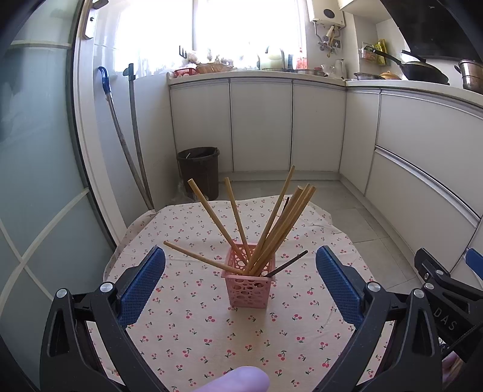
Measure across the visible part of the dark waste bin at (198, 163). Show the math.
Actual size: about 21.8 cm
Edges: (181, 173), (218, 173)
Apparent size = 218 - 181 = 37 px
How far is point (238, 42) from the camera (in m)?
1.336
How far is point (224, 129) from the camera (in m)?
1.160
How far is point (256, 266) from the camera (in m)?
0.274
